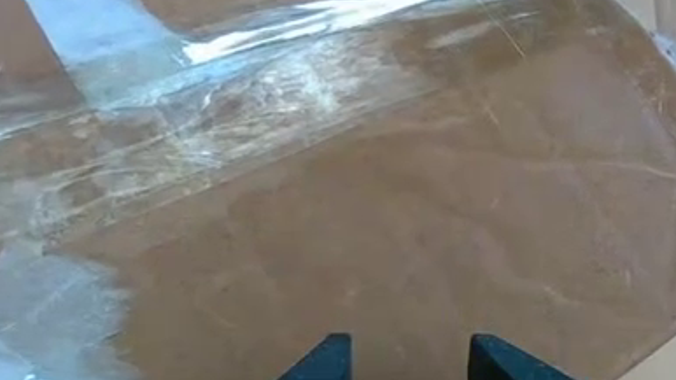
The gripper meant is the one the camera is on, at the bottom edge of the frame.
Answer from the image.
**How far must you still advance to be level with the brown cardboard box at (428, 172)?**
162 mm.

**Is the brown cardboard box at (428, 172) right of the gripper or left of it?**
Right.

